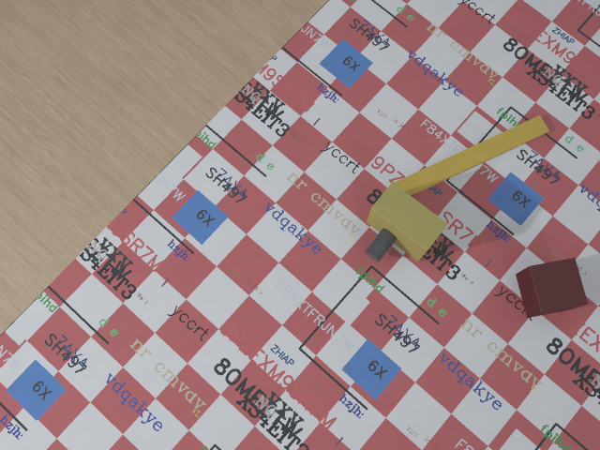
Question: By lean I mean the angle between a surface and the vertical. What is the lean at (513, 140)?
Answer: Roughly 89°

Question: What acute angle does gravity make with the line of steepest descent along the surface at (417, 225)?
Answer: Roughly 90°

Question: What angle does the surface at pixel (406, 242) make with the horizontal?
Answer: Roughly 90°

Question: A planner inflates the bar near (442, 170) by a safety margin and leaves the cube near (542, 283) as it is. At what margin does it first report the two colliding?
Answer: Roughly 10.9 centimetres

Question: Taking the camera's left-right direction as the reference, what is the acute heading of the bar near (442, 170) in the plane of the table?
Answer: Roughly 25°

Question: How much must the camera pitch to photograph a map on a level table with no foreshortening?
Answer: Roughly 14°

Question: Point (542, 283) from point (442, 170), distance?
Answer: Roughly 14.3 centimetres

